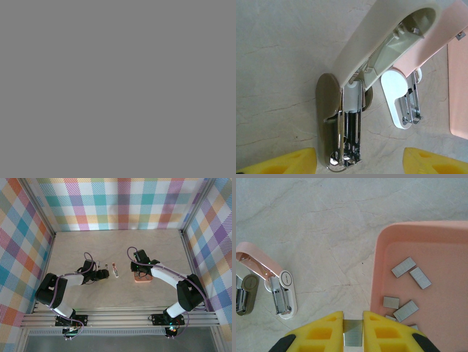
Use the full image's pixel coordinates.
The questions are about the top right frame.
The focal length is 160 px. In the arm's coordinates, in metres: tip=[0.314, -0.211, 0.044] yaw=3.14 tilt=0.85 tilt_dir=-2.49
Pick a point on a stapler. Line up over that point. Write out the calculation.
Stapler: at (386, 44)
Spot straight below the gripper: (351, 152)
Gap right in the image: about -0.003 m
Gap up in the image: about 0.060 m
Image right, in the arm's axes = (cos(yaw), sin(yaw)) = (cos(3.14), sin(3.14)) = (-1.000, 0.002)
Image up, in the arm's axes = (-sin(yaw), cos(yaw)) = (-0.002, -1.000)
Move = gap right * image right + gap up * image up = -0.003 * (-1.000, 0.002) + 0.060 * (-0.002, -1.000) = (0.003, -0.060) m
Goal = tip + move = (0.314, -0.211) + (0.003, -0.060) = (0.317, -0.271) m
Length of the move = sqrt(0.003^2 + (-0.060)^2) = 0.060 m
Lined up before the move (within 0.02 m)? 0.060 >= 0.02, so no
